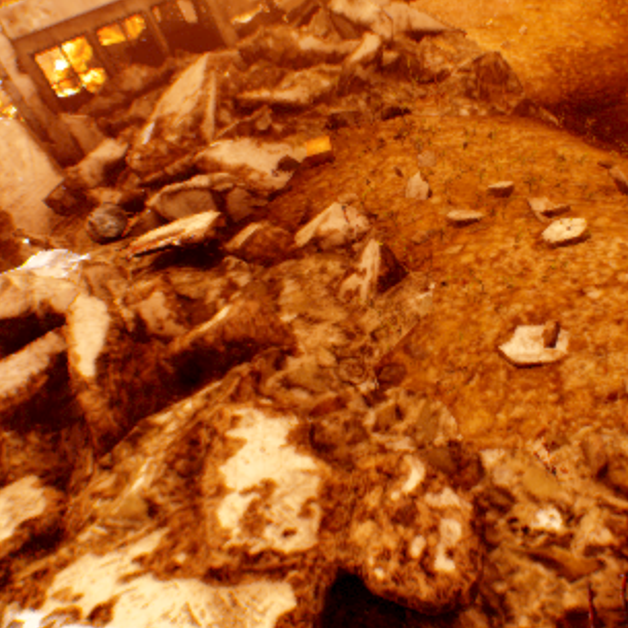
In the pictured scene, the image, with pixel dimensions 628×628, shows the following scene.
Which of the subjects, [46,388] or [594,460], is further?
[46,388]

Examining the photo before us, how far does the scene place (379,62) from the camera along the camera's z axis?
1162 cm

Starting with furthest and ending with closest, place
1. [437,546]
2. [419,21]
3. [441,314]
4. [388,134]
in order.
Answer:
1. [419,21]
2. [388,134]
3. [441,314]
4. [437,546]

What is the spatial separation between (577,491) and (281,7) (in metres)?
17.0

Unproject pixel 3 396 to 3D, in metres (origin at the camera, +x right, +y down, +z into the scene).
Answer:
(-2.66, 0.67, 6.58)

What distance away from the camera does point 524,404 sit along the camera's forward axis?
17.2 ft

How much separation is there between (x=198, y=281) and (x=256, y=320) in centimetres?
204

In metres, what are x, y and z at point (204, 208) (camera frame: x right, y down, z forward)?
(-1.47, -1.53, 9.69)

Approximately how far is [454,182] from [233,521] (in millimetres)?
5252

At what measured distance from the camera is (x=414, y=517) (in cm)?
439

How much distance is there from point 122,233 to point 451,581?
802cm

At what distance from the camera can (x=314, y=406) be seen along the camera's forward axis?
19.5 feet

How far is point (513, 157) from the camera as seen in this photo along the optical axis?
8.77 metres

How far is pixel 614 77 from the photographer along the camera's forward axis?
1349cm

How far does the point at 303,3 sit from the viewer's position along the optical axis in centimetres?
1731

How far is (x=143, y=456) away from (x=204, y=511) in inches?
41.3

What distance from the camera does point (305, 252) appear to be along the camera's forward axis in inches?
318

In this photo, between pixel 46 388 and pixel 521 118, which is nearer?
pixel 46 388

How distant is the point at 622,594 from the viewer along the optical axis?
304 cm

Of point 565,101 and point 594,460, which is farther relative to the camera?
point 565,101

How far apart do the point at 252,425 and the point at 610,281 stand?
11.2 ft

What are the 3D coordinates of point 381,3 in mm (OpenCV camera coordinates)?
(1586, -7222, 14567)

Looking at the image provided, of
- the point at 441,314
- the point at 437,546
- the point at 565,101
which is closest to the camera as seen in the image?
the point at 437,546
